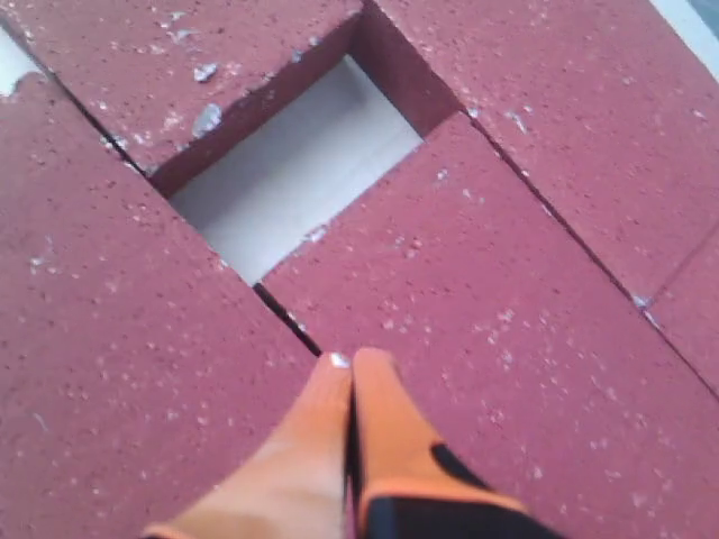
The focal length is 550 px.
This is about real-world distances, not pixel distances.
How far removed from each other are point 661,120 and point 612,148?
31mm

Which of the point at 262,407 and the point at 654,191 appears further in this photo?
the point at 654,191

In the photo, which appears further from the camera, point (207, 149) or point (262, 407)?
point (207, 149)

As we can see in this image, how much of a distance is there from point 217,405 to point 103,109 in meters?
0.119

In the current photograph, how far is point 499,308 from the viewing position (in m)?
0.235

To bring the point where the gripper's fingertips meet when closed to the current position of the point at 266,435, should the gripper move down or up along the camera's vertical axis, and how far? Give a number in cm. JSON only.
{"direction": "down", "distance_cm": 3.9}

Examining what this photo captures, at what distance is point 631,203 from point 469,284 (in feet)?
0.291

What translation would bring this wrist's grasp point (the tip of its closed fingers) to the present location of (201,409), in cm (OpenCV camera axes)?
(-5.7, 2.8, 8.3)

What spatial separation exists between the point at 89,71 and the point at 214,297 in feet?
0.323

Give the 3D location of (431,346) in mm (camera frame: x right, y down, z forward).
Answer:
(30, 41, 226)

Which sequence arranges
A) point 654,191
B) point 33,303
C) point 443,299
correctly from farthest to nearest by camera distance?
point 654,191
point 443,299
point 33,303

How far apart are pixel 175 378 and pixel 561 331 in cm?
15.8

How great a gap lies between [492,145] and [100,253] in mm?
166

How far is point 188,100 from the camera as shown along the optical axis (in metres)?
0.219

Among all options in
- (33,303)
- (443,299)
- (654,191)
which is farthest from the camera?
(654,191)

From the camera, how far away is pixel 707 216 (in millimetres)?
263

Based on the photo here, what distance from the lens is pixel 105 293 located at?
202mm

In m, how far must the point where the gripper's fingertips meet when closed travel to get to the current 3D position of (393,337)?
0.104

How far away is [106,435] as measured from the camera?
0.195 metres

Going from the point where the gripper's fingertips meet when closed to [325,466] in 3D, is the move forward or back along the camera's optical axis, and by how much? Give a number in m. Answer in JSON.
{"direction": "back", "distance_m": 0.046}

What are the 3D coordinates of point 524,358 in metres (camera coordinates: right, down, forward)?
(0.070, 0.048, 0.234)

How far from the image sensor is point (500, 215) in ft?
0.791

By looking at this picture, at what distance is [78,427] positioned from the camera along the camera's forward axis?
7.63 inches

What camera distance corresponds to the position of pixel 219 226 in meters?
0.257

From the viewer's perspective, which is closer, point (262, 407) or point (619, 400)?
point (262, 407)

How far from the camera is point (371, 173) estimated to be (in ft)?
0.908

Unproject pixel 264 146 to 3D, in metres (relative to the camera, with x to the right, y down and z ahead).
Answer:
(-0.045, -0.048, 0.267)
